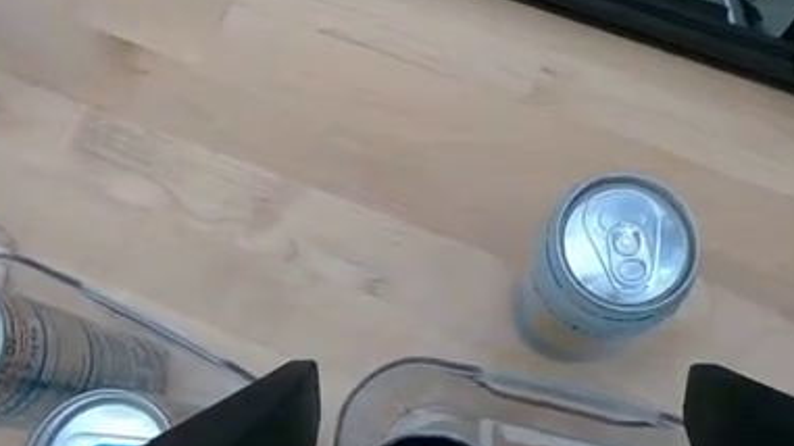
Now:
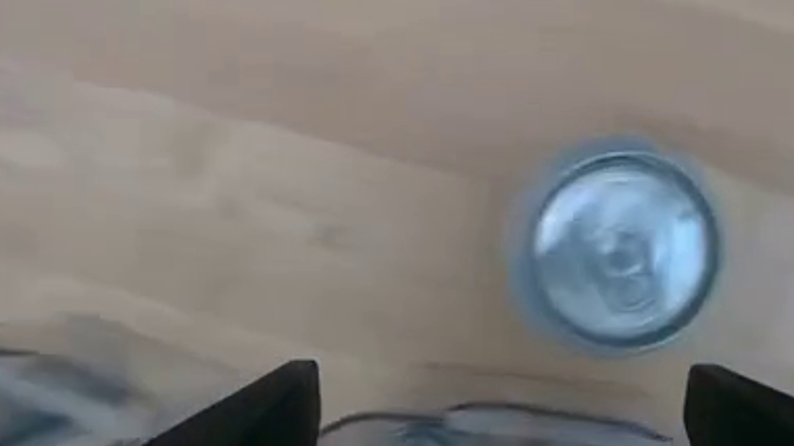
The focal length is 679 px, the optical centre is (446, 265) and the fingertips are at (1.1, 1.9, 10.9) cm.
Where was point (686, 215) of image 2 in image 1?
[672, 219]
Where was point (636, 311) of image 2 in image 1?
[636, 283]
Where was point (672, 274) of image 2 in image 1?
[662, 255]
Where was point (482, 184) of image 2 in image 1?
[498, 261]
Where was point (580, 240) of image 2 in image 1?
[594, 230]
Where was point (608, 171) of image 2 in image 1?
[611, 189]
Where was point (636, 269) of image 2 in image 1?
[636, 252]
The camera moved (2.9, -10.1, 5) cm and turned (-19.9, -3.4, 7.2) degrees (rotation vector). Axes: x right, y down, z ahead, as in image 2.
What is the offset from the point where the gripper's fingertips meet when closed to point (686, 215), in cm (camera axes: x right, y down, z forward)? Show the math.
Match in image 1: (672, 219)
Lens distortion: small
Without the rotation = (672, 219) rotated by (19.9, 3.4, -7.2) degrees = (719, -74)
Disparity in y = -74 - 215 = -289 px
Pixels from centre = -74 - 265 = -339 px
Depth = (focal length * move down - pixels from centre * move ahead) / disparity = (679 * (-10.1) - (-339) * 5) / (-289) = (-6857.9 - (-1695)) / (-289) = -5162.9 / (-289) = 17.9 cm
Right of the camera = (x - centre x) * depth / focal length = (686 - 446) * 17.9 / 679 = 6.3 cm
Down from the camera = (y - centre y) * depth / focal length = (215 - 265) * 17.9 / 679 = -1.3 cm
From the fingertips = (right, down, depth) - fingertips = (6.3, -1.3, 17.9) - (1.1, 1.9, 10.9) = (5.2, -3.2, 7.0) cm
Between the fingers? no
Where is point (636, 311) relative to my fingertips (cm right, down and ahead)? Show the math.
Match in image 1: (636, 283)
Lens distortion: small
Without the rotation = (636, 283) rotated by (19.9, 3.4, -7.2) degrees = (679, 8)
Disparity in y = 8 - 311 = -303 px
Pixels from centre = 8 - 265 = -257 px
Depth = (focal length * move down - pixels from centre * move ahead) / disparity = (679 * (-10.1) - (-257) * 5) / (-303) = (-6857.9 - (-1285)) / (-303) = -5572.9 / (-303) = 18.4 cm
Right of the camera = (x - centre x) * depth / focal length = (636 - 446) * 18.4 / 679 = 5.1 cm
Down from the camera = (y - centre y) * depth / focal length = (311 - 265) * 18.4 / 679 = 1.2 cm
From the fingertips = (right, down, depth) - fingertips = (5.1, 1.2, 18.4) - (1.1, 1.9, 10.9) = (4.0, -0.7, 7.5) cm
Between the fingers? no
